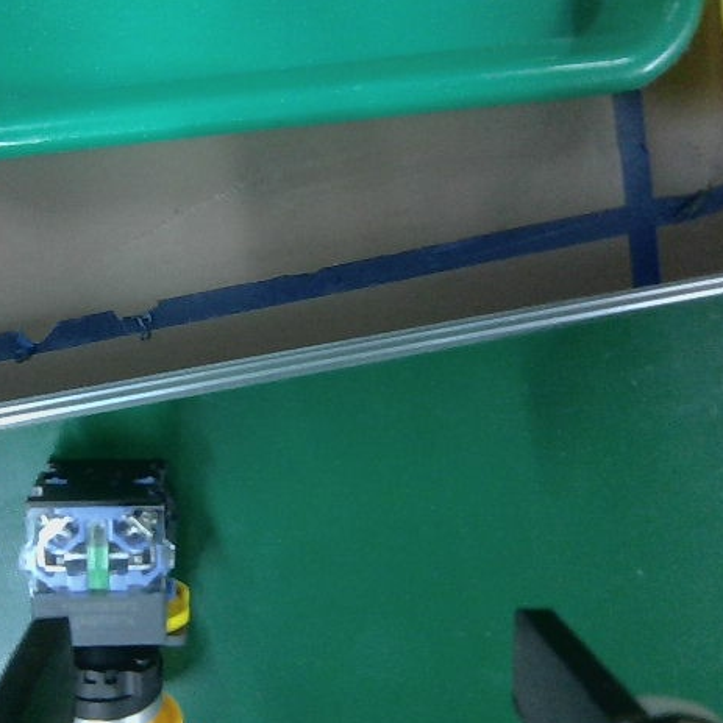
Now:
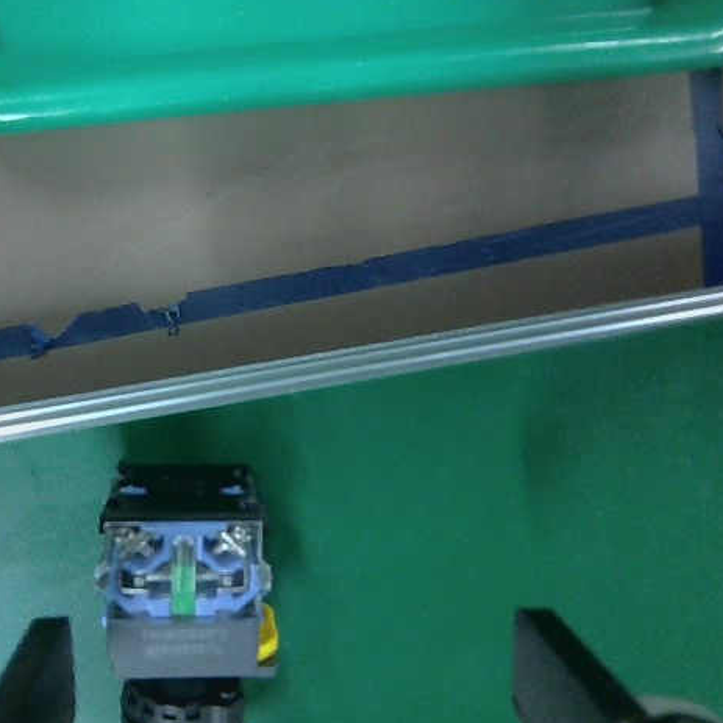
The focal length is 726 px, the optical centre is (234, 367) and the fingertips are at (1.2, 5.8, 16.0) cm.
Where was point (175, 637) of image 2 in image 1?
[91, 609]
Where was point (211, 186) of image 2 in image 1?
[178, 204]
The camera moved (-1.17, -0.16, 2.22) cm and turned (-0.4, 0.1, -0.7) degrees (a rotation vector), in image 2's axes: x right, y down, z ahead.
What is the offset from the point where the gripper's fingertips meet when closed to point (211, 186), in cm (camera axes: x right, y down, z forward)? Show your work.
Match in image 1: (178, 204)
Lens distortion: small
Corrected for the turn = (178, 204) rotated by (0.4, -0.1, 0.7) degrees = (179, 198)
Parallax in x = 179 − 211 = -32 px
Pixels from centre = 179 − 234 = -55 px
Depth = (focal length × move right − pixels from centre × move ahead) ÷ parallax = (726 × (-1.17) − (-55) × 2.22) ÷ (-32) = (-849.42 − (-122.1)) ÷ (-32) = -727.32 ÷ (-32) = 22.7 cm
Right of the camera = (x − centre x) × depth ÷ focal length = (211 − 234) × 22.7 ÷ 726 = -0.7 cm
Down from the camera = (y − centre y) × depth ÷ focal length = (186 − 367) × 22.7 ÷ 726 = -5.7 cm
Offset = (right, down, depth) − fingertips = (-0.7, -5.7, 22.7) − (1.2, 5.8, 16.0) = (-1.9, -11.5, 6.7) cm
Between the fingers? no
